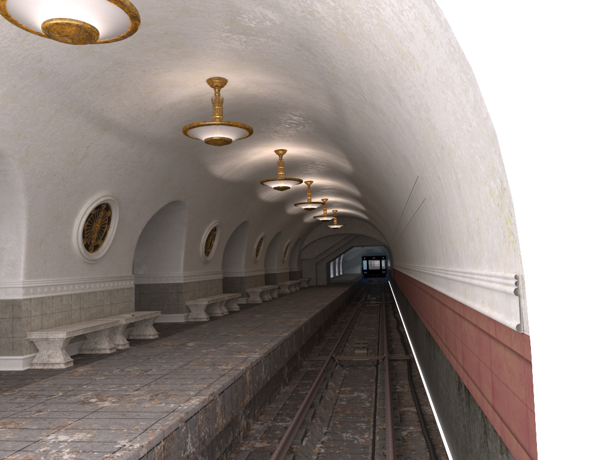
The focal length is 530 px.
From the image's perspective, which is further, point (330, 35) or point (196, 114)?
point (196, 114)

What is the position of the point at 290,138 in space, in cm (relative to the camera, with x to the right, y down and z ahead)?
(-35, -194, 1119)

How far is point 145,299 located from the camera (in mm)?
13413

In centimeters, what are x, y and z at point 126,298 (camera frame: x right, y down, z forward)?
(-351, 134, 1035)

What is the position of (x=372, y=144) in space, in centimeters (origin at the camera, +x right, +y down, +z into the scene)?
(97, -125, 779)

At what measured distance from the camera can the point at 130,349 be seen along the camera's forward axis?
29.1 ft

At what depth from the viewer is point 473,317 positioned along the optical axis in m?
3.74

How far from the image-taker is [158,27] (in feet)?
19.4

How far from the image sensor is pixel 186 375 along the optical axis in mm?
6522

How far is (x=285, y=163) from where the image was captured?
46.2ft

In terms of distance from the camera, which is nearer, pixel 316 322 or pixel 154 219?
pixel 154 219

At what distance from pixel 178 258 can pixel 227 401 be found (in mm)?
7723

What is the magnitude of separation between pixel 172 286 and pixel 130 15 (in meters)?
10.0

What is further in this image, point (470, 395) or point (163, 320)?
point (163, 320)

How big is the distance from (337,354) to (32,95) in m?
9.29

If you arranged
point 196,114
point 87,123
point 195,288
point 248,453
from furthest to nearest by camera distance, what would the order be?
point 195,288
point 196,114
point 87,123
point 248,453

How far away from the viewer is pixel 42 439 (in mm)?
4199

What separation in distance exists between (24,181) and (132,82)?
1.93m

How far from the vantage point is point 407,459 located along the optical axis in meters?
6.28

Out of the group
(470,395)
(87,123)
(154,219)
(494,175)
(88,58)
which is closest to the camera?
(494,175)

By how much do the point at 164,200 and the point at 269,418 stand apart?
5.29m

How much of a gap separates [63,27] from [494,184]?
10.6 feet

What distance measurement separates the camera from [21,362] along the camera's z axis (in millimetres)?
7313
